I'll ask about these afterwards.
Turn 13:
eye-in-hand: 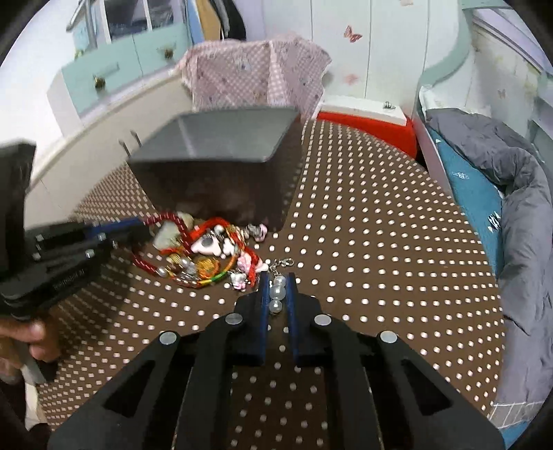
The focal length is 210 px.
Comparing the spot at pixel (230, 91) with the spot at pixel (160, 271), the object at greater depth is the spot at pixel (230, 91).
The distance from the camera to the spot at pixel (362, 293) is 130 mm.
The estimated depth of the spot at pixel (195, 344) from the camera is 66 mm.
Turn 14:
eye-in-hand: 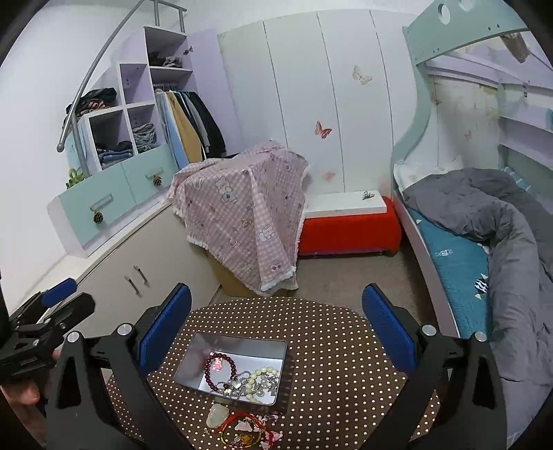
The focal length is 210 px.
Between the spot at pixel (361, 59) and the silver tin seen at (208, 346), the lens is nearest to the silver tin seen at (208, 346).
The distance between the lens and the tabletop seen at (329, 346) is 283 mm.
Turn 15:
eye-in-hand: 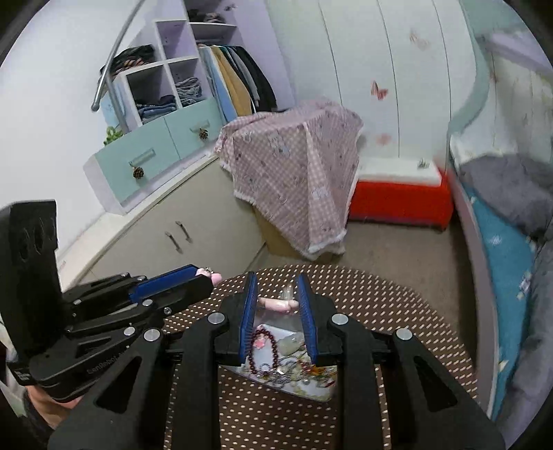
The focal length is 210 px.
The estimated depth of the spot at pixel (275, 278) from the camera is 376 mm.
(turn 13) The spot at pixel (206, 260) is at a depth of 152 mm.
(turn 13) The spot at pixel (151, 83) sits 670 mm from the camera.
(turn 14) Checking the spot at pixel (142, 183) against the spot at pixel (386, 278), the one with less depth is the spot at pixel (142, 183).
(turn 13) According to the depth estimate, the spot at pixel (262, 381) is 100 mm from the camera.
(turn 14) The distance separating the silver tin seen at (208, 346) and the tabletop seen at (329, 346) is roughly 190 mm.
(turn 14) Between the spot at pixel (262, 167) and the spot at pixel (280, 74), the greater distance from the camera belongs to the spot at pixel (280, 74).
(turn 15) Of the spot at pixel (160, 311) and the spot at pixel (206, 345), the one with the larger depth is the spot at pixel (160, 311).
